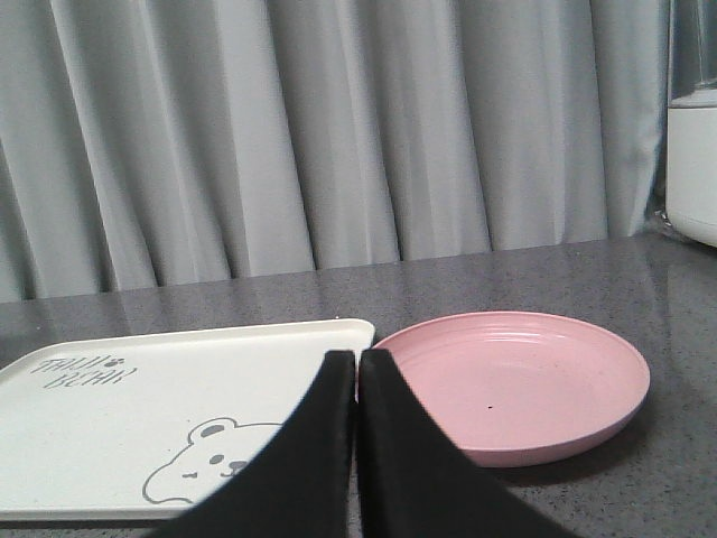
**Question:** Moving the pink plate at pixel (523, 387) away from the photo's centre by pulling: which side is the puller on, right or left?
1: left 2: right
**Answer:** 2: right

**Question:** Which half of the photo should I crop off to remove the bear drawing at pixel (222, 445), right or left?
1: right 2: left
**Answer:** 2: left

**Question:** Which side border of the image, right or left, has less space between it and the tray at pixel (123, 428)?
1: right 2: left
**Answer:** 2: left

